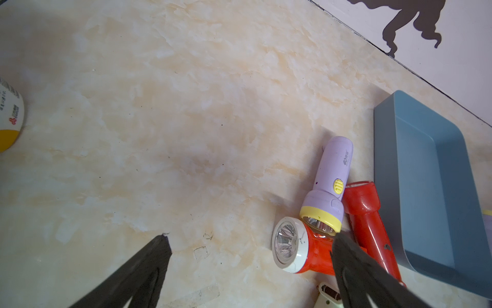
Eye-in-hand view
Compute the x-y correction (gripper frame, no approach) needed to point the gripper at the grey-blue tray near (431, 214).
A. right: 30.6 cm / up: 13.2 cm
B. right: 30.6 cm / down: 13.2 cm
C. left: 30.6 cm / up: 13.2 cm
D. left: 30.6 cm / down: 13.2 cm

B

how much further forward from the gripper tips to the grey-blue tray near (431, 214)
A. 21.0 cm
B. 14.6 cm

B

